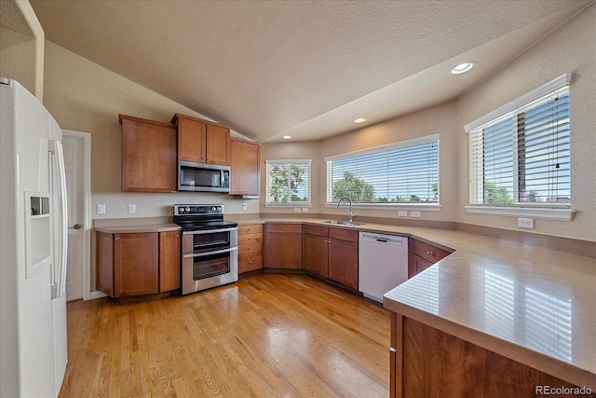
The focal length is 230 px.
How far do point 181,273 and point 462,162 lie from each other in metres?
3.59

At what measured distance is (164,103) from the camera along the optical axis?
342 cm

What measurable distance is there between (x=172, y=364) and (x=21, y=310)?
43.1 inches

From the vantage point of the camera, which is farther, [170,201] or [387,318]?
[170,201]

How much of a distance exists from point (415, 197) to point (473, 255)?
68.2 inches

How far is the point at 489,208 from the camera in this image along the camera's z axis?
2137mm

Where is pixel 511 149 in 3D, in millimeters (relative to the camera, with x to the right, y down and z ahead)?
(1837, -424, 1985)

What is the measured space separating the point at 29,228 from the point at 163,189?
86.5 inches

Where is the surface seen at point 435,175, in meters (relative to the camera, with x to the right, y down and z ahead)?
(1.72, -0.29, 2.89)

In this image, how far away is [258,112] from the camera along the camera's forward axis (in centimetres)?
320

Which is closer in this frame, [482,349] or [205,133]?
[482,349]

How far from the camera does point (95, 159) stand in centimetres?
290

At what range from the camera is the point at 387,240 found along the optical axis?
2639mm

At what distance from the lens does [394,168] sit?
333 cm

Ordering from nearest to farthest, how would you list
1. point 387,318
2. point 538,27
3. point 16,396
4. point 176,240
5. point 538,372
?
point 538,372, point 16,396, point 538,27, point 387,318, point 176,240

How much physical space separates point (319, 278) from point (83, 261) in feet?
10.2

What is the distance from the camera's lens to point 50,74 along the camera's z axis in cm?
269

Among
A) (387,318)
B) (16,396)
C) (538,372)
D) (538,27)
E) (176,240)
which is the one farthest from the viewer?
(176,240)

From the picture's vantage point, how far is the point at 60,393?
1444mm

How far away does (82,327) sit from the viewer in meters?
2.20

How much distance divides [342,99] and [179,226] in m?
2.52

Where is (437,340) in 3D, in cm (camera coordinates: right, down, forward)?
(45, 45, 74)

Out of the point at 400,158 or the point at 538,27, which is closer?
the point at 538,27
